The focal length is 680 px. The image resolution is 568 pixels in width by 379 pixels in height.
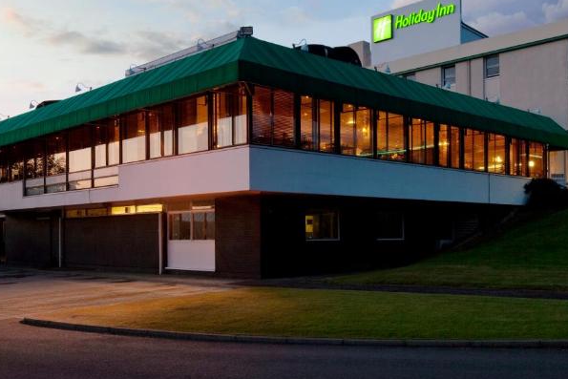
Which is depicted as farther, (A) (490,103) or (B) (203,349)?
(A) (490,103)

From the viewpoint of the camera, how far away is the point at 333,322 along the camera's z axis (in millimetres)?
13260

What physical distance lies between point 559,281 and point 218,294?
943cm

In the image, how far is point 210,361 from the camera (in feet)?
34.6

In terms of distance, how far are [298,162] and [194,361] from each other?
12.8m

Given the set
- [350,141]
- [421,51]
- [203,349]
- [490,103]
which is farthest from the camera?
[421,51]

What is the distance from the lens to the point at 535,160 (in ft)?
120

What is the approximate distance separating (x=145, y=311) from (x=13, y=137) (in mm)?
21236

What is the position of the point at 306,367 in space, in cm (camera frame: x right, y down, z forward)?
(34, 250, 986)

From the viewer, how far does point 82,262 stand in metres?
33.5

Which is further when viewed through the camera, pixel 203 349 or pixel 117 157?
pixel 117 157

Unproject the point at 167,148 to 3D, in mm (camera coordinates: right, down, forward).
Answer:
(-4408, -1592, 26275)

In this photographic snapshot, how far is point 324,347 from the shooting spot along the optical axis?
11450 millimetres

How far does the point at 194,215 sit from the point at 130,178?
306 cm

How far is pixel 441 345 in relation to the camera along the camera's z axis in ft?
36.3

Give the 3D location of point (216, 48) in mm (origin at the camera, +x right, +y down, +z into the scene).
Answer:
(-2244, -4699, 22496)

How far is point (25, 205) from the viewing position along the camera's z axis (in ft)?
117

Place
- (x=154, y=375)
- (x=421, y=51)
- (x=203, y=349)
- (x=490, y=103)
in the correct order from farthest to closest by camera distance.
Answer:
(x=421, y=51)
(x=490, y=103)
(x=203, y=349)
(x=154, y=375)

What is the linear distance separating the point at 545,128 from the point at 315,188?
61.4 feet

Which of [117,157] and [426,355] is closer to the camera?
[426,355]

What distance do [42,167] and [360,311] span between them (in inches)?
982

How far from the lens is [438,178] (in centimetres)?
2916

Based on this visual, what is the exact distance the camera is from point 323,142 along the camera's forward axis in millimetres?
24070
